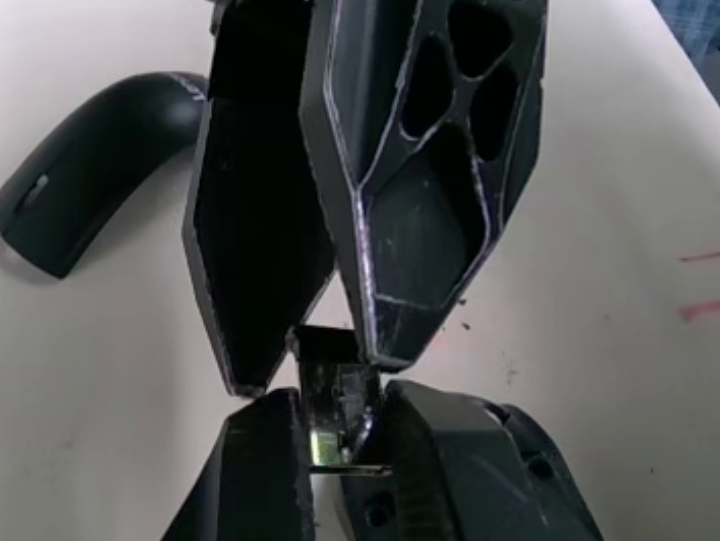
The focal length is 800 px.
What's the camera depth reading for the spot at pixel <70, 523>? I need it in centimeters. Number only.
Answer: 22.2
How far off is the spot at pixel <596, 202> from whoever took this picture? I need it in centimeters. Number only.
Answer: 28.4
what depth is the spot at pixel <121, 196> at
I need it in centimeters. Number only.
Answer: 29.0
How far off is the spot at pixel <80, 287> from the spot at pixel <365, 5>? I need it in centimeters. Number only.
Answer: 21.9
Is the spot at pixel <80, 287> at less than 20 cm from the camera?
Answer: No
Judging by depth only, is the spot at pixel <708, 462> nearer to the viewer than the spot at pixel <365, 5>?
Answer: No
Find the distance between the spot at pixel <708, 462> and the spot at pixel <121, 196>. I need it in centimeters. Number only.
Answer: 20.9
